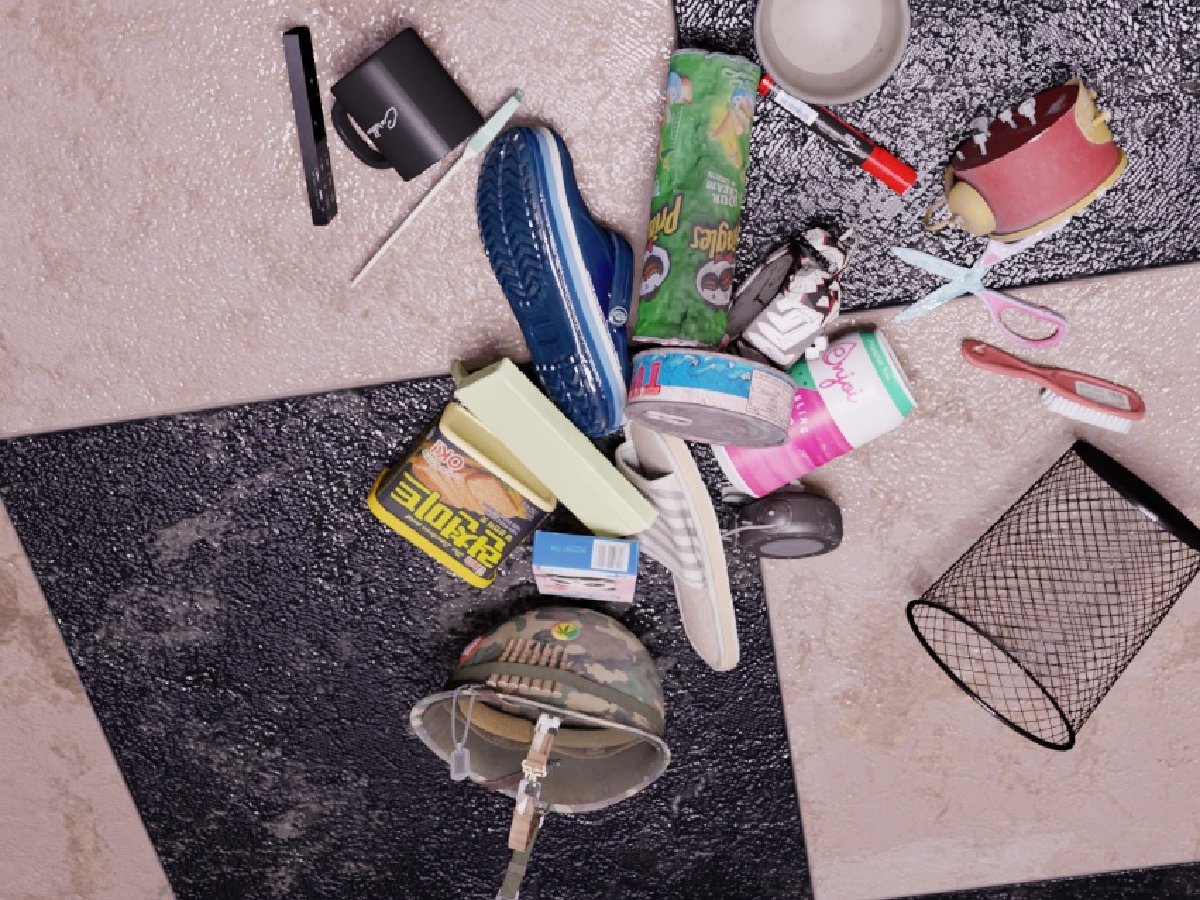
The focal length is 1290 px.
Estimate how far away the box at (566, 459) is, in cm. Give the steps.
Edge pixels: (460, 362), (633, 535)
Actual size parallel to the image plane ≈ 20.4 cm
Apparent size = √((633 - 460)² + (535 - 362)²) = 245 px
Distance from the camera = focal length × actual size / apparent size = 1290 × 20.4 / 245 = 107.4 cm
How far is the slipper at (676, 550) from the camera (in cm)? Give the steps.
Edge pixels: (640, 425), (722, 672)
Actual size parallel to the image plane ≈ 22.9 cm
Apparent size = √((722 - 640)² + (672 - 425)²) = 260 px
Distance from the camera = focal length × actual size / apparent size = 1290 × 22.9 / 260 = 113.6 cm
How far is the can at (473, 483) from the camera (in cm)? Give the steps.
Edge pixels: (407, 450), (517, 545)
Actual size parallel to the image plane ≈ 12.6 cm
Apparent size = √((517 - 407)² + (545 - 450)²) = 145 px
Distance from the camera = focal length × actual size / apparent size = 1290 × 12.6 / 145 = 112.1 cm
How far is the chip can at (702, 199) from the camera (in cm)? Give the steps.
Edge pixels: (720, 53), (676, 346)
Actual size parallel to the image plane ≈ 22.5 cm
Apparent size = √((720 - 676)² + (346 - 53)²) = 296 px
Distance from the camera = focal length × actual size / apparent size = 1290 × 22.5 / 296 = 98.1 cm
